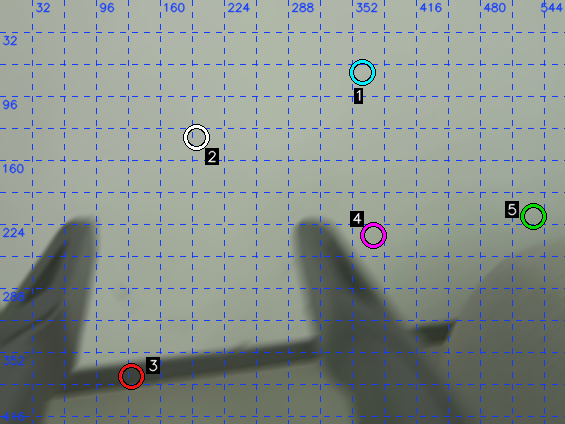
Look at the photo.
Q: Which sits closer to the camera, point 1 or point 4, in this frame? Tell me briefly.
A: Point 1, it seems.
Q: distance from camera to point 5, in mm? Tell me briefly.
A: It's roughly 1014mm from the lens.
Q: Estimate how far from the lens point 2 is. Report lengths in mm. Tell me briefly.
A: That's 748mm.
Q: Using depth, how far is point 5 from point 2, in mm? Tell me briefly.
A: Roughly 660mm.
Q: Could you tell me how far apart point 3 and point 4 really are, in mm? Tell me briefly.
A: Roughly 501mm.
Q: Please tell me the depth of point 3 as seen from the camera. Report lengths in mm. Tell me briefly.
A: About 886mm from the camera.
